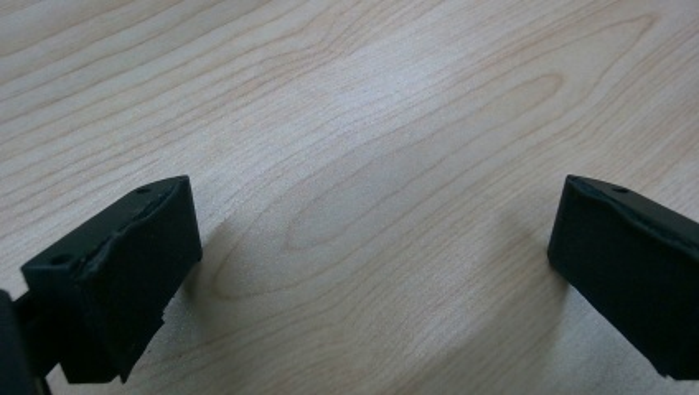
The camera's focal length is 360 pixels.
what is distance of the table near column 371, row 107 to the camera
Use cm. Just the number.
11.3
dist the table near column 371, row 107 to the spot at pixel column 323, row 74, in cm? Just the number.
2.0
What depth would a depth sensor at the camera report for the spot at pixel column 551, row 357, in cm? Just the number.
8.6
